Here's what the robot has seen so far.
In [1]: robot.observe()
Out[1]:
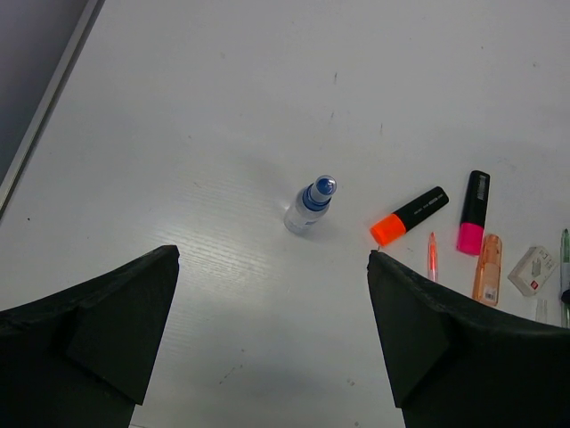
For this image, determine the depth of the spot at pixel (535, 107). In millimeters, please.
The depth is 472 mm.

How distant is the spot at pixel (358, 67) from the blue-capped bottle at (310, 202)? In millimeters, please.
Straight line: 246 mm.

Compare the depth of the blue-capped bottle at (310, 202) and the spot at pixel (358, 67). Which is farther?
The spot at pixel (358, 67) is the farther one.

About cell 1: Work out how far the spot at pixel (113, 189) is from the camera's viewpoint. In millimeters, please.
372 mm, roughly.

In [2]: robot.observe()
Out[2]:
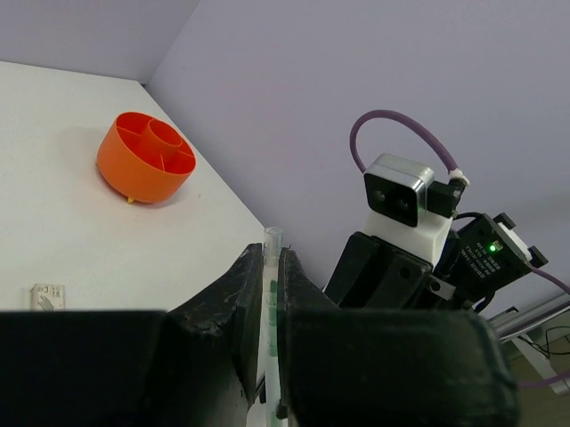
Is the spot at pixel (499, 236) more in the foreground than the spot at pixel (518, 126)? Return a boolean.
True

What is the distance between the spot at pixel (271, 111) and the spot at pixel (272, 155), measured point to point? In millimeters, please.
Best guess: 103 mm.

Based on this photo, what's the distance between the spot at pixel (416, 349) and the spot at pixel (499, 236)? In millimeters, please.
276 mm

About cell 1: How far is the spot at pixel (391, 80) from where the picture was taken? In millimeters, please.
I'd estimate 450 mm.

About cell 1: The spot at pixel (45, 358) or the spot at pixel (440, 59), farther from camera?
Probably the spot at pixel (440, 59).

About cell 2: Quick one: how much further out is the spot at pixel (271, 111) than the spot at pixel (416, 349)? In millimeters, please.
About 786 mm.

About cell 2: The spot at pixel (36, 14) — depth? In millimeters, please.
Close to 581 mm.

